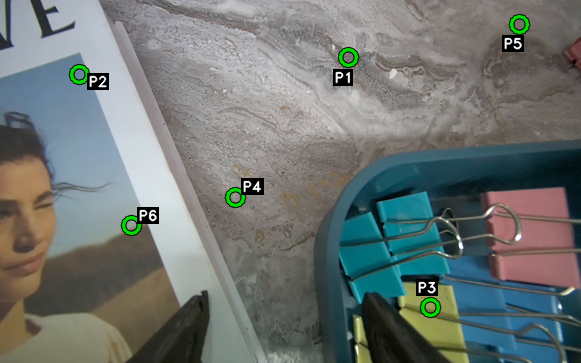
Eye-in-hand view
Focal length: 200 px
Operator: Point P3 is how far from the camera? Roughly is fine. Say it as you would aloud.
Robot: Thirteen centimetres.
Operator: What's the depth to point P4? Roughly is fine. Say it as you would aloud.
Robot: Fifteen centimetres.
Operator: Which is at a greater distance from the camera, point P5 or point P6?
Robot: Point P5.
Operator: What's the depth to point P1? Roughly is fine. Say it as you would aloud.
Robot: Nineteen centimetres.
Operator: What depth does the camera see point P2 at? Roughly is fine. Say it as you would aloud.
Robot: Eleven centimetres.
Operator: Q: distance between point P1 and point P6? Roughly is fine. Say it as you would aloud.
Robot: Twenty centimetres.
